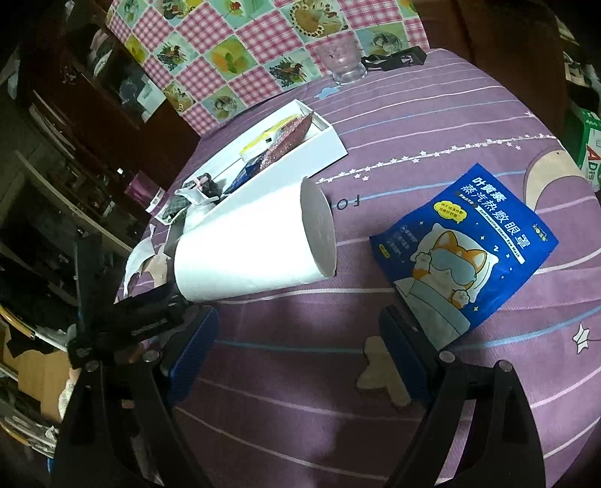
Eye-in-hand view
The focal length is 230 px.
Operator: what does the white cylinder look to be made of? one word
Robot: paper
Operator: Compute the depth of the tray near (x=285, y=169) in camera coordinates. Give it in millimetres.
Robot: 235 mm
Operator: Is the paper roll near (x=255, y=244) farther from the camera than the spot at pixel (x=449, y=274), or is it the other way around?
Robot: the paper roll near (x=255, y=244)
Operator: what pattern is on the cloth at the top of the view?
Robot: pink checks and illustrated squares
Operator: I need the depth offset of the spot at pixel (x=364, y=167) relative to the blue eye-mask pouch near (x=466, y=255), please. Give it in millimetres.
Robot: 99 mm
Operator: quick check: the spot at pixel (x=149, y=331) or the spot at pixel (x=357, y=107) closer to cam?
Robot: the spot at pixel (x=149, y=331)
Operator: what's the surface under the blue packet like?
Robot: It's a purple fabric with wavy lines and stars on it.
